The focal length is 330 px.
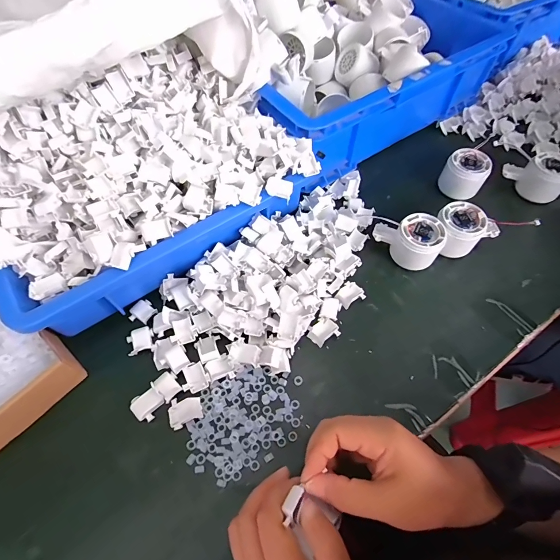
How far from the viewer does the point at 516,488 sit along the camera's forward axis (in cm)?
24.5

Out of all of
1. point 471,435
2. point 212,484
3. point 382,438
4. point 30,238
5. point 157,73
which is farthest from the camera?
point 471,435

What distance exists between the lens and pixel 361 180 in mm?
517

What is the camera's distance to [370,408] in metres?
0.351

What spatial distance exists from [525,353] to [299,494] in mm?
577

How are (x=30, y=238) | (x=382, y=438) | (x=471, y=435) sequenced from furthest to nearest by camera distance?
(x=471, y=435) → (x=30, y=238) → (x=382, y=438)

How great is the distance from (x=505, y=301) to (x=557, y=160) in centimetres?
23.8

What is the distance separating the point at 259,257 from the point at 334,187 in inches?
7.18

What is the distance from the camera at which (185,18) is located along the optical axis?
29.8 centimetres

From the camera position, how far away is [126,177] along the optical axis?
37.4 centimetres

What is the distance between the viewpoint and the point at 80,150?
0.358 metres

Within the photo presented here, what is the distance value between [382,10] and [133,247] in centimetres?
54.8

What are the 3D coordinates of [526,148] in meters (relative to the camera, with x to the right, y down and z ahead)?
(0.419, -0.225, 0.568)

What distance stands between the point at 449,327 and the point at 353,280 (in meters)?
0.126

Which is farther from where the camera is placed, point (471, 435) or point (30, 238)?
point (471, 435)

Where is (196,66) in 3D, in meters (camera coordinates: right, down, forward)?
(-0.104, -0.267, 0.418)

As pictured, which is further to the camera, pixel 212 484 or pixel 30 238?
pixel 30 238

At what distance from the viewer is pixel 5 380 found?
1.072 feet

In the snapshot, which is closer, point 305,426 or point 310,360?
point 305,426

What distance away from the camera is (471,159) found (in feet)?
1.583

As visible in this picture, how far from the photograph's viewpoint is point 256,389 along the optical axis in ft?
1.175

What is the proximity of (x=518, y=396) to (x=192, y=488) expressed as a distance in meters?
0.917

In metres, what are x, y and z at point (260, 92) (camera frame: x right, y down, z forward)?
(-0.026, -0.246, 0.438)
